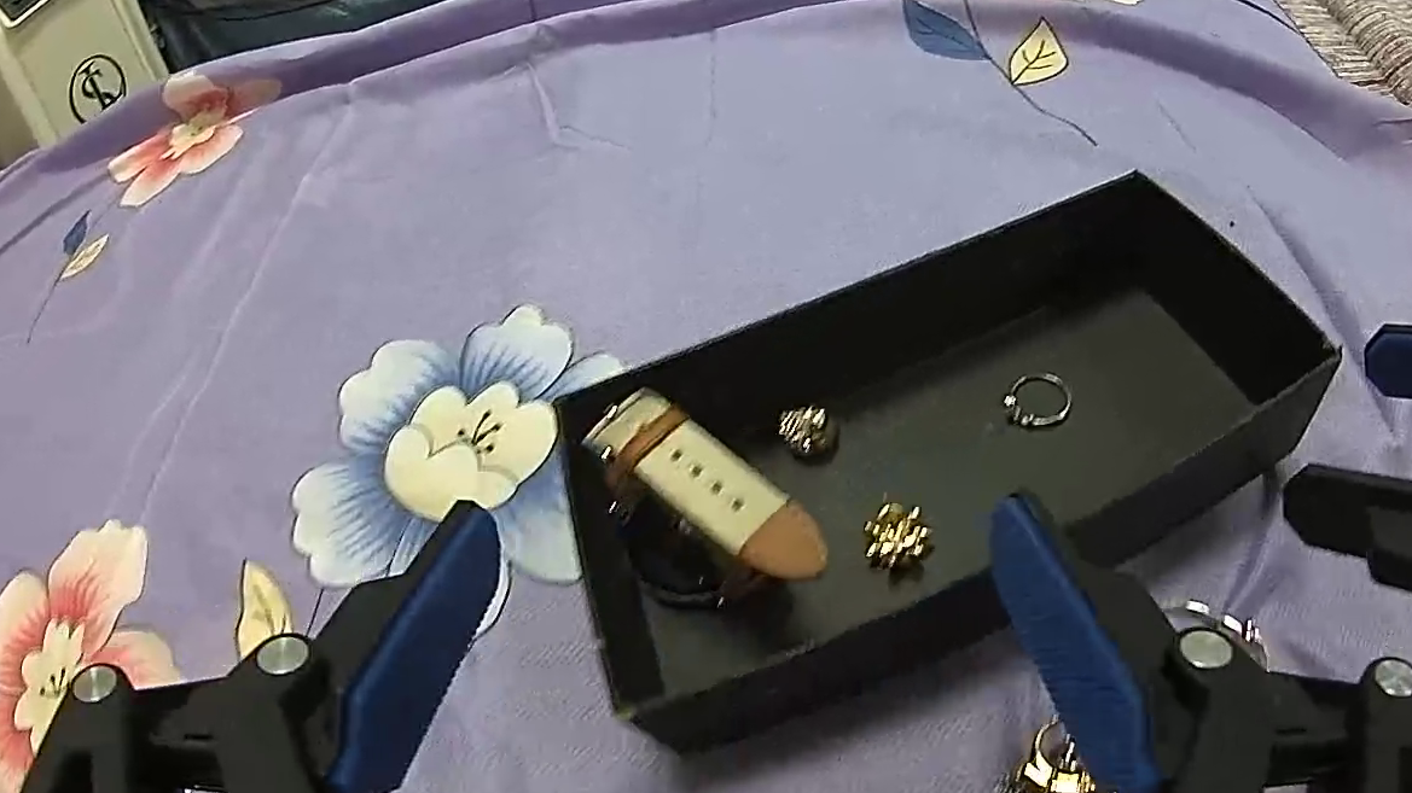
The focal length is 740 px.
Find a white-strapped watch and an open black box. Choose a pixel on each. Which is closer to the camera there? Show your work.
White-strapped watch: at (713, 490), depth ≈ 15.3 cm
Open black box: at (1208, 406), depth ≈ 19.4 cm
Comparison: 15.3 < 19.4
Closer to the camera: white-strapped watch
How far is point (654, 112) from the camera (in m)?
0.366
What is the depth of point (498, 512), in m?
0.218
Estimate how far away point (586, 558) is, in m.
0.162
